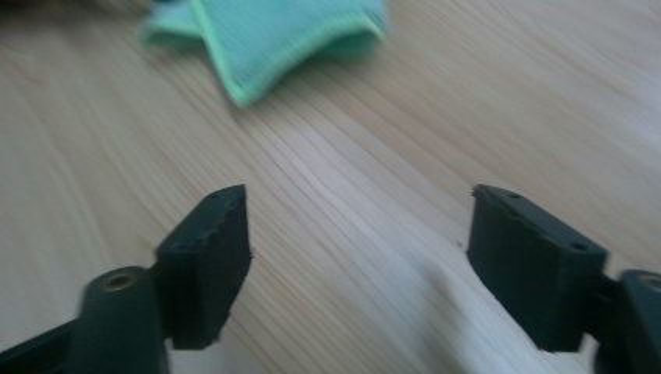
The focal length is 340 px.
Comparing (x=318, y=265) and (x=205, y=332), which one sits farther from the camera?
(x=318, y=265)

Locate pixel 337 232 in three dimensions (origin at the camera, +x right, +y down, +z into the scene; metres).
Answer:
(0.003, 0.019, 0.140)

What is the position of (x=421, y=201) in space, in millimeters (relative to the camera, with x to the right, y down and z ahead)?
(39, 6, 144)

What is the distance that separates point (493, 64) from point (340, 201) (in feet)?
0.37

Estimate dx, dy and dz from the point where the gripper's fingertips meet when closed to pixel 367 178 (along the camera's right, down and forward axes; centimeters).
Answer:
(0.8, -1.0, 3.9)

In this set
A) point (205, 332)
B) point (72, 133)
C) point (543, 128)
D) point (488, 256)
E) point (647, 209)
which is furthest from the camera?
point (72, 133)

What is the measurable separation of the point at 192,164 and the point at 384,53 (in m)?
0.12

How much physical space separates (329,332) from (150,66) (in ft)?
0.60

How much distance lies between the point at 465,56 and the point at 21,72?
0.27 metres

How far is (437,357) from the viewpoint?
115 mm

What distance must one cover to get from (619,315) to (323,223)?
9.9 centimetres

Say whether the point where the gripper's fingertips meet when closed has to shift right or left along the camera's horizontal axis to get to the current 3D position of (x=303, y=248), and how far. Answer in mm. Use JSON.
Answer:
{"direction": "left", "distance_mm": 20}

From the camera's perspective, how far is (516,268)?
0.08 m

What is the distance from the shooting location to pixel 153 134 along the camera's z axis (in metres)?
0.17

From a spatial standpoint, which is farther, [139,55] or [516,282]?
[139,55]

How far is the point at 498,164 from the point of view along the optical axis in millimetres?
149

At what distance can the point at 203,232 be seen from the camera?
0.07 m

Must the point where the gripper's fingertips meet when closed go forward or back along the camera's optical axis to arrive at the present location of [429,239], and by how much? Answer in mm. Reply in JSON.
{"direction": "forward", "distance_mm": 23}

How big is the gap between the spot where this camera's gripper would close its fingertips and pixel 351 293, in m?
0.04

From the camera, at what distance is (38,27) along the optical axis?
0.764 ft

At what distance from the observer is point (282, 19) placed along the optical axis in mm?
177

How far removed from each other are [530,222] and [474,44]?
0.484ft

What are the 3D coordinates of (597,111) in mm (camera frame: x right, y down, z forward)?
(127, -36, 159)

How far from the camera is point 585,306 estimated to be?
0.07 metres

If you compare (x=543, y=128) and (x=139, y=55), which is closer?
(x=543, y=128)

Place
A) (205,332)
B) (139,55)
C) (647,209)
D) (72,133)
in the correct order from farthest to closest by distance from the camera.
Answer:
(139,55) → (72,133) → (647,209) → (205,332)

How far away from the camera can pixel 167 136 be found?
0.569ft
